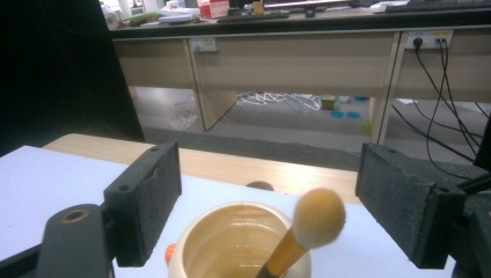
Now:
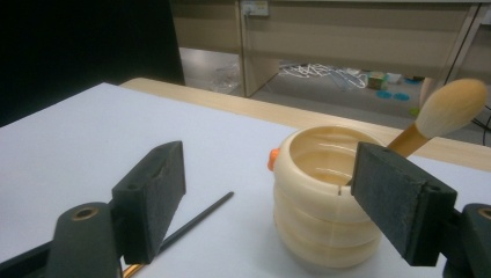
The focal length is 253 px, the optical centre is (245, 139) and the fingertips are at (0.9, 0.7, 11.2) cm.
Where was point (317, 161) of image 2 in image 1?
[237, 237]
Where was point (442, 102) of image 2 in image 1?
[306, 222]
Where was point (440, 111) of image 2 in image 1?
[306, 231]
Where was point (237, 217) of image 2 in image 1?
out of view
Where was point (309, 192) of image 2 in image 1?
out of view
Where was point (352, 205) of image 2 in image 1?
out of view
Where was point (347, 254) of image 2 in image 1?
out of view
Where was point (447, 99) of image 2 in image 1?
[309, 219]
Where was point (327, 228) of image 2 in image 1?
out of view
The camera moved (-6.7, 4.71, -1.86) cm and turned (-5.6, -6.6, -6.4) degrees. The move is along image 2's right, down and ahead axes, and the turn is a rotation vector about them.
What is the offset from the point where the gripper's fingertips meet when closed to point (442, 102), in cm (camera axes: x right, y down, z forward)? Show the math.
Same point in image 1: (306, 222)
Lens distortion: small
Corrected for the turn = (306, 222) rotated by (5.6, 6.6, 6.4) degrees = (327, 205)
Shift in x = 327 - 442 = -115 px
Pixels from centre = 327 - 245 = 82 px
Depth = (focal length · move right - pixels from centre · move ahead) / shift = (253 · (-6.7) - 82 · (-1.86)) / (-115) = (-1695.1 - (-152.52)) / (-115) = -1542.58 / (-115) = 13.4 cm
Right of the camera ≈ 10.6 cm
Down from the camera ≈ -2.0 cm
Offset = (right, down, depth) - fingertips = (10.6, -2.0, 13.4) - (0.9, 0.7, 11.2) = (9.7, -2.7, 2.2) cm
Between the fingers? no
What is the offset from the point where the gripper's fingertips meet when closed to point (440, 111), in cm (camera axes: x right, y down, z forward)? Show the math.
Same point in image 1: (306, 231)
Lens distortion: small
Corrected for the turn = (306, 231) rotated by (5.6, 6.6, 6.4) degrees = (326, 214)
Shift in x = 326 - 440 = -114 px
Pixels from centre = 326 - 245 = 81 px
Depth = (focal length · move right - pixels from centre · move ahead) / shift = (253 · (-6.7) - 81 · (-1.86)) / (-114) = (-1695.1 - (-150.66)) / (-114) = -1544.44 / (-114) = 13.5 cm
Right of the camera = (x - centre x) · depth / focal length = (440 - 245) · 13.5 / 253 = 10.4 cm
Down from the camera = (y - centre y) · depth / focal length = (111 - 139) · 13.5 / 253 = -1.5 cm
Offset = (right, down, depth) - fingertips = (10.4, -1.5, 13.5) - (0.9, 0.7, 11.2) = (9.5, -2.2, 2.3) cm
Between the fingers? no
